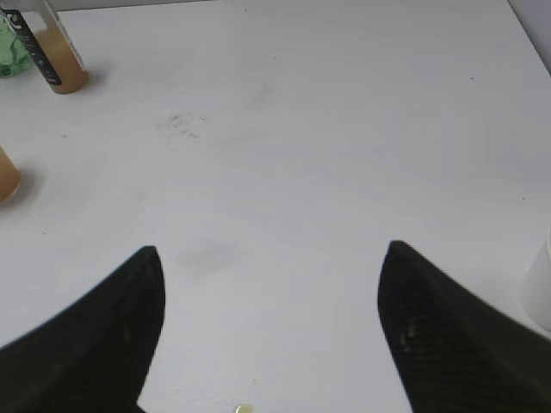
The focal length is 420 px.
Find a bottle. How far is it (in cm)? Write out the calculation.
Location: (39, 27)
Endpoints: (28, 52), (64, 29)
Apparent size = sqrt((64 - 28)^2 + (52 - 29)^2) = 43 px
Physical size ≈ 4.7 cm
Distance = focal length * physical size / apparent size = 420 * 4.7 / 43 = 45.9 cm
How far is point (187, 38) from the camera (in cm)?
58.7
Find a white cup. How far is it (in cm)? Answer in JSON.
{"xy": [536, 287], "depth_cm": 30.3}
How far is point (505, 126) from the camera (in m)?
0.437
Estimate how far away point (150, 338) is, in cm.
10.7
